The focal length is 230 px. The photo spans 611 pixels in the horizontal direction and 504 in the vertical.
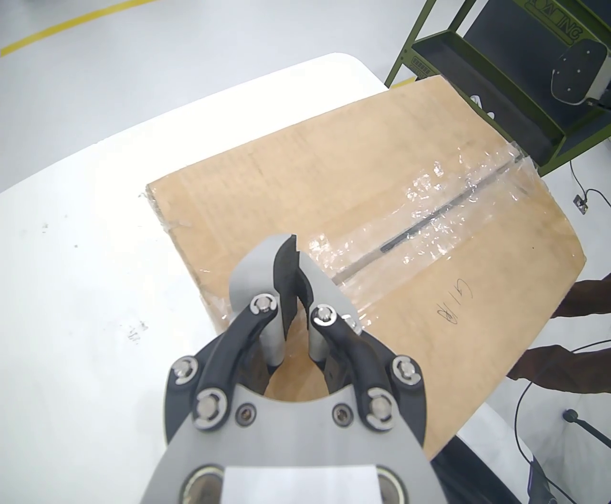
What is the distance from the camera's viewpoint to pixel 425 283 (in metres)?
0.155

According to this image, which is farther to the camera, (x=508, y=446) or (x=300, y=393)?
(x=508, y=446)

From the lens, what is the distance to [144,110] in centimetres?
105.9

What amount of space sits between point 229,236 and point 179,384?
9.4 centimetres

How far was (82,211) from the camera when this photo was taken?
0.971 feet

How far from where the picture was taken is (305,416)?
59 mm

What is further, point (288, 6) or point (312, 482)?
point (288, 6)

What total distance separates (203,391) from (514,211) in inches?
10.27

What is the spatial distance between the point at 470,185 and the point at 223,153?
203 millimetres

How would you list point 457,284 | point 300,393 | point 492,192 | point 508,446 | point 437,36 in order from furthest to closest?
point 437,36, point 508,446, point 492,192, point 457,284, point 300,393

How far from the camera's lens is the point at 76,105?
101.0 cm

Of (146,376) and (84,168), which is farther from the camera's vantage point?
(84,168)

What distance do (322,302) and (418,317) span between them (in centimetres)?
8.8

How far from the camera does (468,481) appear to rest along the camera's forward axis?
51.2cm

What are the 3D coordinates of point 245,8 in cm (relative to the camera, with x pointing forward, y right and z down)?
(142.0, -34.9, -165.5)

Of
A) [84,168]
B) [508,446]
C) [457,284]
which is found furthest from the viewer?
[508,446]

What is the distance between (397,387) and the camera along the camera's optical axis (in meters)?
0.069

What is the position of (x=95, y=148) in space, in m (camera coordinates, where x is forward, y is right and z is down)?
(0.324, -0.303, -0.159)

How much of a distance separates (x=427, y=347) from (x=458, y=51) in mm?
1333

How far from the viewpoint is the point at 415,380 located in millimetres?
71

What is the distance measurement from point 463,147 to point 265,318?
0.236 meters

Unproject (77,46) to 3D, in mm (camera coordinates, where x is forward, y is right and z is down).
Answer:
(1119, -1242, -1174)

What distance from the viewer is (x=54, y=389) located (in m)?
0.234
